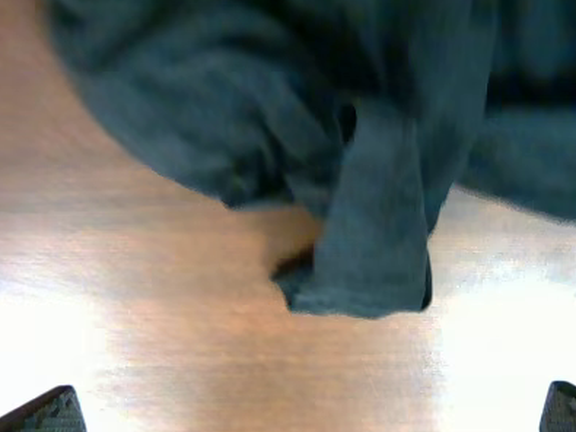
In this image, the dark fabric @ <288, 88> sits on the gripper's left.
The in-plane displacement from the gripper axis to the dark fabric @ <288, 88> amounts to 1.4 cm to the left and 3.7 cm up.
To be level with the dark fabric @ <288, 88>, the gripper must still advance 17.5 cm.
